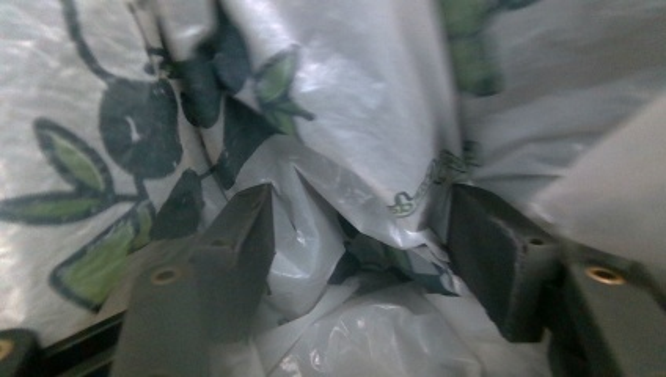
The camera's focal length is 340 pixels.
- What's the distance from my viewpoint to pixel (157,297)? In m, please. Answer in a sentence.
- The range from the camera to pixel (157,297) is 0.060 m.
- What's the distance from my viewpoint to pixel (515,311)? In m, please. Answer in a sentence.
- The range from the camera to pixel (515,311) is 0.072 m.
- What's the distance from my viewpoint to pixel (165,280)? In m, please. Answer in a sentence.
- The range from the camera to pixel (165,280) is 0.065 m.
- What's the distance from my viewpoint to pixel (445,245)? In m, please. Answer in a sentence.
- The range from the camera to pixel (445,245) is 0.099 m.
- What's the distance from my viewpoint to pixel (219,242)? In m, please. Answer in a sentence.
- The range from the camera to pixel (219,242) is 0.072 m.
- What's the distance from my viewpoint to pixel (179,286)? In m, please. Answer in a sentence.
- The range from the camera to pixel (179,286) is 0.062 m.
